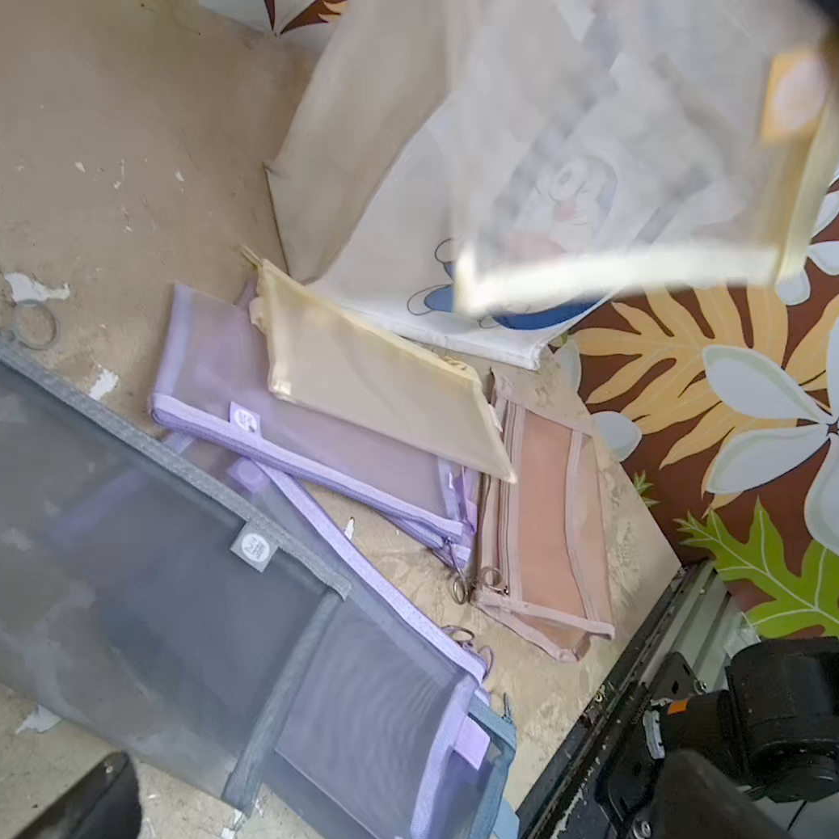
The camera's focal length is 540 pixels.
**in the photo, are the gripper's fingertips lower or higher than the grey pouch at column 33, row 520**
Lower

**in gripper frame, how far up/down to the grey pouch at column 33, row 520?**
Down 38 mm

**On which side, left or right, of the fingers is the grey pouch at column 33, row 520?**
Left!

